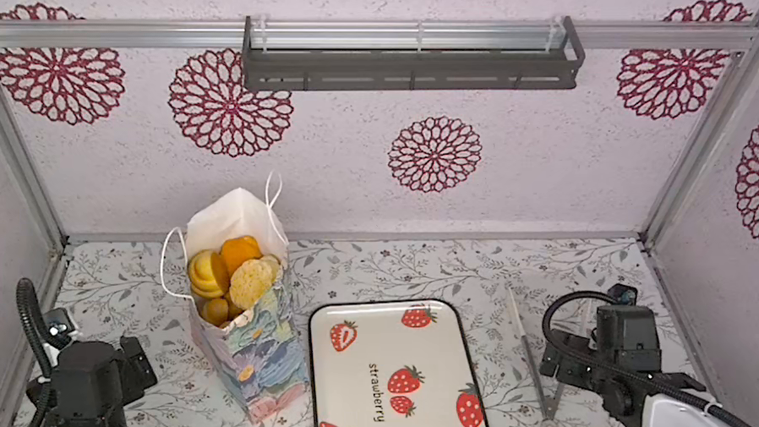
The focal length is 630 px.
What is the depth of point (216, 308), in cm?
93.1
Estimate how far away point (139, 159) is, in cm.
114.2
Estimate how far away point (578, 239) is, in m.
1.246
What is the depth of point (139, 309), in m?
1.135
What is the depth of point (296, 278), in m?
1.176
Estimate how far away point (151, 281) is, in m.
1.174
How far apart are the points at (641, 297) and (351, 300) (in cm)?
53.3
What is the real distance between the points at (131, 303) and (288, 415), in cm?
37.4
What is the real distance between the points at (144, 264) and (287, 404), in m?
0.424
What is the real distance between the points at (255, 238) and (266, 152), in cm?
22.8
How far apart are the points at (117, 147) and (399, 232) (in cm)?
56.4
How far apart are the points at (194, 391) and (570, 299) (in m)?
0.592
